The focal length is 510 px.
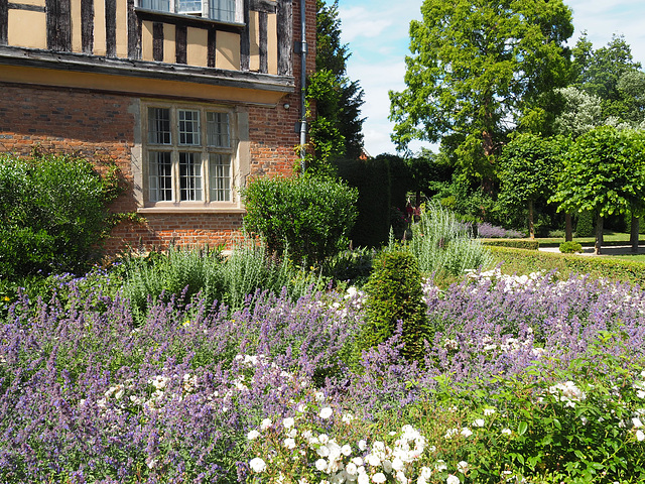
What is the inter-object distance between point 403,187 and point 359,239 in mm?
6363

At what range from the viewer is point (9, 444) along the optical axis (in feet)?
7.47

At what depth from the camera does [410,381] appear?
304cm

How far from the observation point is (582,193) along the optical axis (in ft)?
46.8

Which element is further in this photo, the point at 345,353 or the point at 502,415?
the point at 345,353

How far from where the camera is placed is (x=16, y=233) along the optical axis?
19.9ft

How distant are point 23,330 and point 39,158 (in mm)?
4592

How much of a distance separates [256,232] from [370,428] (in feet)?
21.3

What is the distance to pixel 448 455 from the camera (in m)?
2.38

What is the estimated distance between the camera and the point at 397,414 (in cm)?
293

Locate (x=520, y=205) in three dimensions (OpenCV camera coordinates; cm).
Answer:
(830, -154, 2142)

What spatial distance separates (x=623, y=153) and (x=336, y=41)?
15.5 meters

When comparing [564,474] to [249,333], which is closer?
[564,474]

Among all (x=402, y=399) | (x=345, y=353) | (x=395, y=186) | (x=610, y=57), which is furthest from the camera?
(x=610, y=57)

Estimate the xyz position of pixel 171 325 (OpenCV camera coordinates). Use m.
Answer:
(-1.27, 0.70, 4.32)

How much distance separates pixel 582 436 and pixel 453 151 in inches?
958

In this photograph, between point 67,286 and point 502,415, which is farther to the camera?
point 67,286

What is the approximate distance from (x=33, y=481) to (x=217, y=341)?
1767mm

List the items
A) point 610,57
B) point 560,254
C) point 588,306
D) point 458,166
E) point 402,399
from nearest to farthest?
point 402,399 < point 588,306 < point 560,254 < point 458,166 < point 610,57

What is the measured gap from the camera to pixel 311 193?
7.82 meters

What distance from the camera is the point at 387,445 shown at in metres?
2.45

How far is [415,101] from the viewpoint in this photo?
25531 millimetres

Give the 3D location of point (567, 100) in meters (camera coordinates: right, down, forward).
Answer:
(13.03, -7.52, 27.12)
